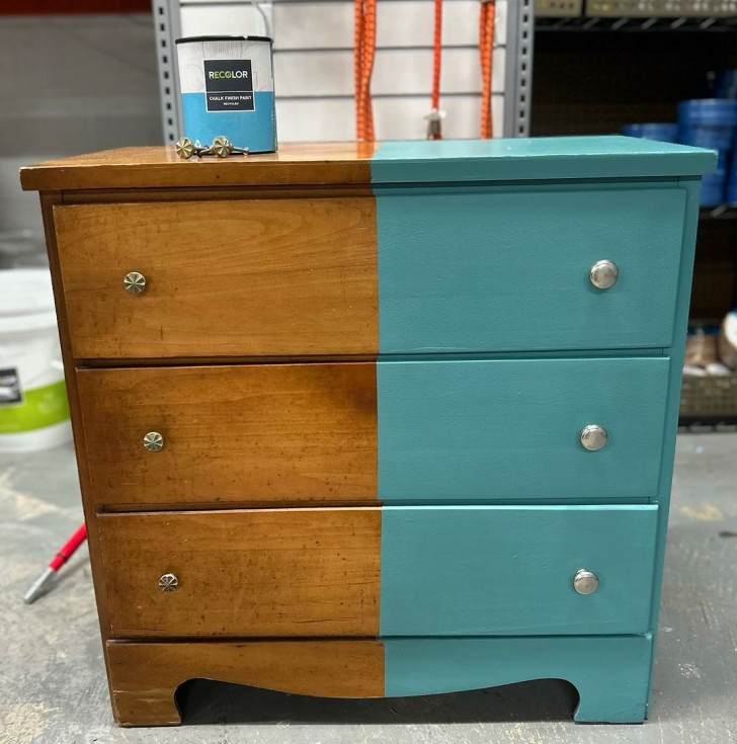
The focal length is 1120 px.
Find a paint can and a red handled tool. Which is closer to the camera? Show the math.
Paint can: at (228, 90), depth ≈ 122.5 cm
Red handled tool: at (55, 566), depth ≈ 153.8 cm
Comparison: 122.5 < 153.8
Answer: paint can
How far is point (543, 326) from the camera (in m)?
1.15
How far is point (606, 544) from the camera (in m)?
1.21
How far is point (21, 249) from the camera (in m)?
2.25
